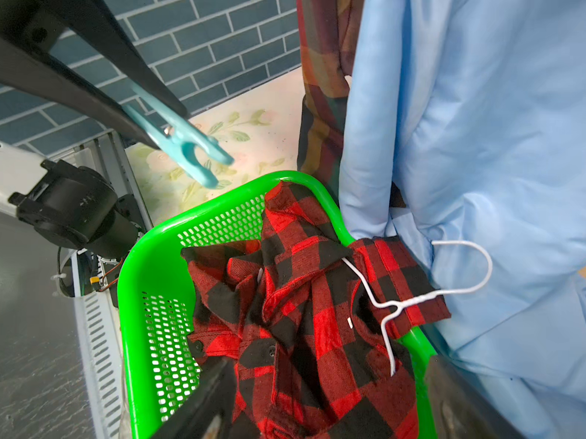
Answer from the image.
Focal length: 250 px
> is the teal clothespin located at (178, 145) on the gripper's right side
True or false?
false
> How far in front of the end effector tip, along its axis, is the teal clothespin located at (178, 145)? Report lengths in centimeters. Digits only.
5.7
